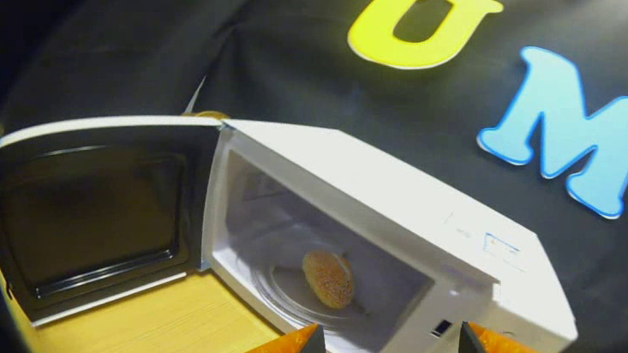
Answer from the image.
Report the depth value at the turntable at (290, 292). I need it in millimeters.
340 mm
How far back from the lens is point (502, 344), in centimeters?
8.0 cm
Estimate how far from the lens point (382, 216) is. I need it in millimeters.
198 mm
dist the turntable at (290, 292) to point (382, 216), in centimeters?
21.9 cm
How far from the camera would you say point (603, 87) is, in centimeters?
28.2 cm
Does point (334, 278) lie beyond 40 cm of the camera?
nope
